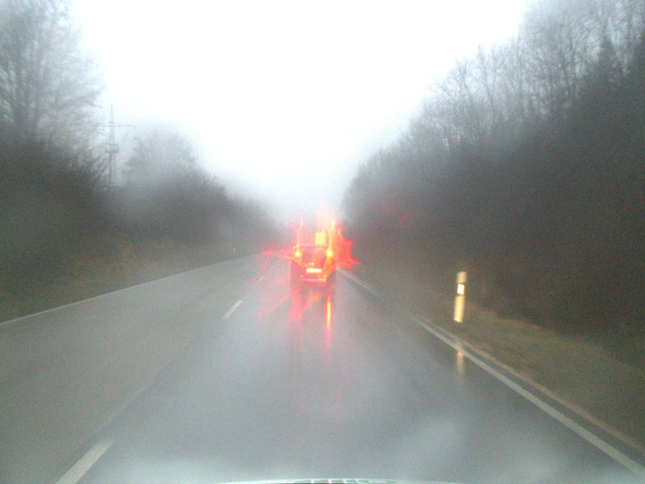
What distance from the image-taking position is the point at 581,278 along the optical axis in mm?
17086

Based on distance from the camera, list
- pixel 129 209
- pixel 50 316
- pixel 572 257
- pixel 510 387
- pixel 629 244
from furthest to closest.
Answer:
1. pixel 129 209
2. pixel 572 257
3. pixel 629 244
4. pixel 50 316
5. pixel 510 387

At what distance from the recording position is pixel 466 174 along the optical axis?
1483 inches

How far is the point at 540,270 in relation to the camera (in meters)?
20.2

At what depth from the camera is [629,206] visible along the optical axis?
1512 cm

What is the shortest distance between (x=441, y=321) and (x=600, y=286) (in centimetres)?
569

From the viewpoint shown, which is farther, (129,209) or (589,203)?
(129,209)

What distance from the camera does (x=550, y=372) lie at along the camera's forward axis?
307 inches

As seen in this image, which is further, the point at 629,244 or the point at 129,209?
the point at 129,209

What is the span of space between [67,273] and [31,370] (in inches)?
673

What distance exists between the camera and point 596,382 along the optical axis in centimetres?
746

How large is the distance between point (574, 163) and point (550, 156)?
0.97 m

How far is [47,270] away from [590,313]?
57.6 feet

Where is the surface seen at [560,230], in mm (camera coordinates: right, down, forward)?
(6454, -302, 17799)

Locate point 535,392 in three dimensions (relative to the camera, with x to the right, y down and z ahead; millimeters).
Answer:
(2226, 1502, 6856)

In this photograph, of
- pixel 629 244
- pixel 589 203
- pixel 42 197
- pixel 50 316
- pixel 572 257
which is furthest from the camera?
pixel 42 197

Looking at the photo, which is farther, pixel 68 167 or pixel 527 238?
pixel 68 167

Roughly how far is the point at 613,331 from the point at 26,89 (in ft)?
99.3

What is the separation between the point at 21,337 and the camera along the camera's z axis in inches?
403

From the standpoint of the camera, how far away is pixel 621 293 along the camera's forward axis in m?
14.5

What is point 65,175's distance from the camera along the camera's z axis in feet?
90.8

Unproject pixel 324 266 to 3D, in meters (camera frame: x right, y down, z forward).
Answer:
(0.06, 0.81, 22.90)

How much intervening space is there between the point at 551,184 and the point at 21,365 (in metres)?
22.7
